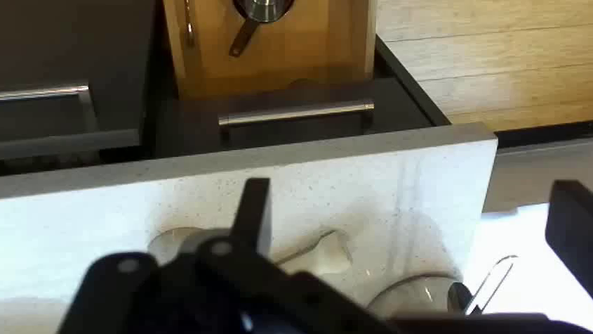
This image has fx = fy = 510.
Query: What's the length of the vector from the surface at (228, 110) to the surface at (195, 185) (inches)? Round it.
Result: 5 in
Query: Is the surface at (273, 128) less than 10 in from the camera? Reply YES or NO.
Result: NO
Query: The surface at (426, 232) or the surface at (521, 160), farther from camera?
Result: The surface at (521, 160)
Query: distance from camera to the surface at (434, 144) (inches)? Round it.
Result: 21 in
Query: Can you tell if the surface at (250, 57) is more than 17 in away from the camera? Reply YES or NO.
Result: YES
Query: Distance between the surface at (521, 160) and the surface at (426, 232) please
Answer in inches. Round it.
Result: 63 in
Query: camera to the surface at (228, 110) distance pls
Answer in inches. Round it.
Result: 23 in
